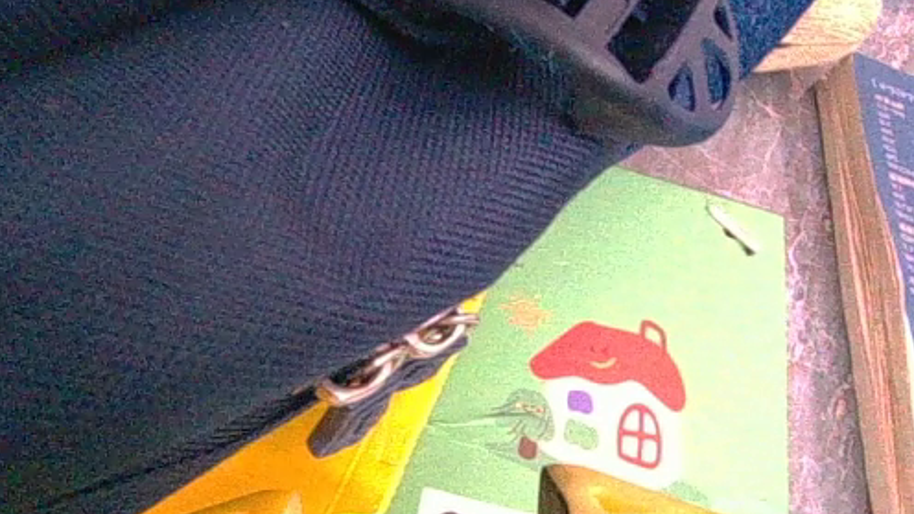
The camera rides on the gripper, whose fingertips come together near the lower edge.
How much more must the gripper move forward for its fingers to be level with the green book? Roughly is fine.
6 cm.
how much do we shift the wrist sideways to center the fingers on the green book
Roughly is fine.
5 cm right.
